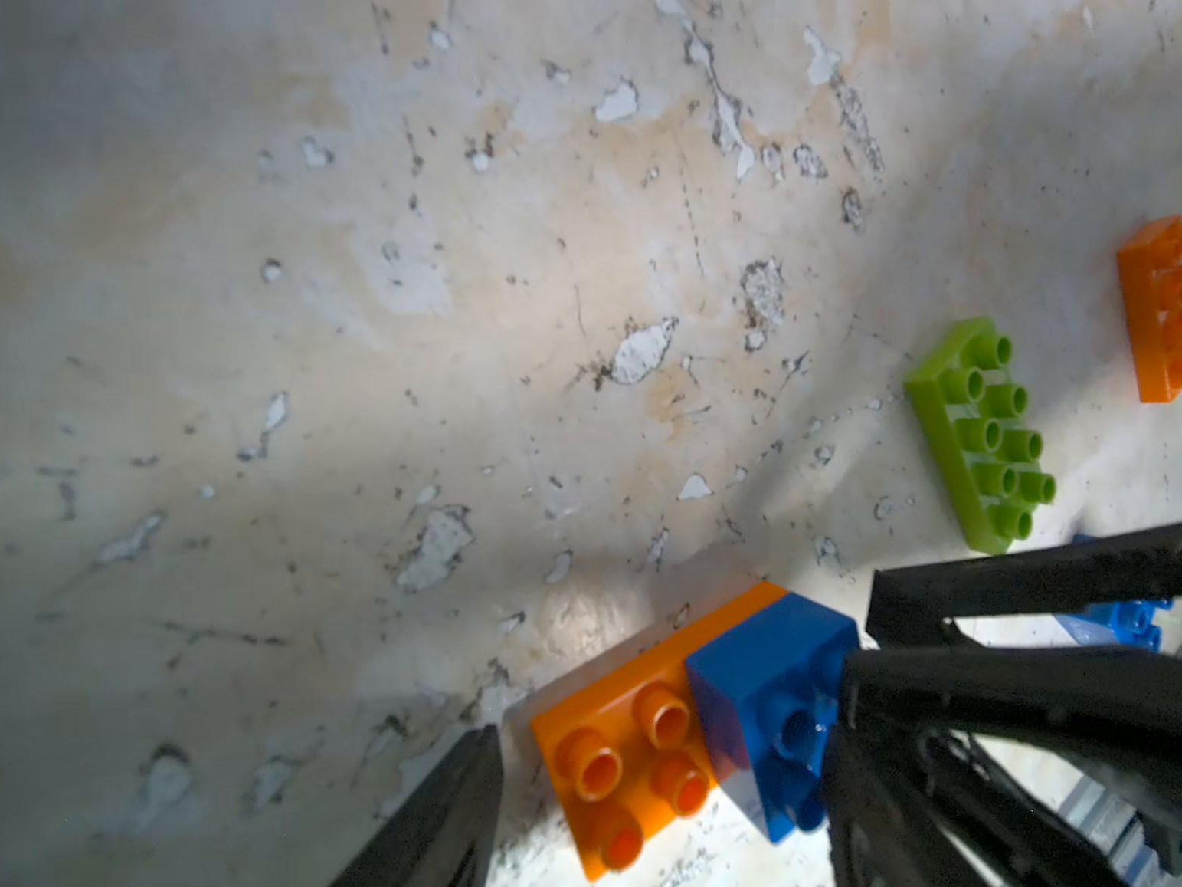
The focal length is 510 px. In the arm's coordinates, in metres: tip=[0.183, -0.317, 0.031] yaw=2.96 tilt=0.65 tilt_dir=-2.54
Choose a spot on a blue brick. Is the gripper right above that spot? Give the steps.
Blue brick: pixel (770, 676)
Spot straight below the gripper: (648, 732)
Offset right in the picture ≈ 0.019 m
Offset up in the picture ≈ 0.013 m
Picture right, in the arm's axes = (cos(yaw), sin(yaw)) = (cos(2.96), sin(2.96)) = (-0.984, 0.181)
Picture up, in the arm's axes = (-sin(yaw), cos(yaw)) = (-0.181, -0.984)
Move = offset right * picture right + offset up * picture up = 0.019 * (-0.984, 0.181) + 0.013 * (-0.181, -0.984) = (-0.021, -0.009) m
Target = tip + move = (0.183, -0.317) + (-0.021, -0.009) = (0.162, -0.326) m
Length of the move = sqrt((-0.021)^2 + (-0.009)^2) = 0.023 m
Lined up (within 0.02 m)? 0.023 >= 0.02, so no
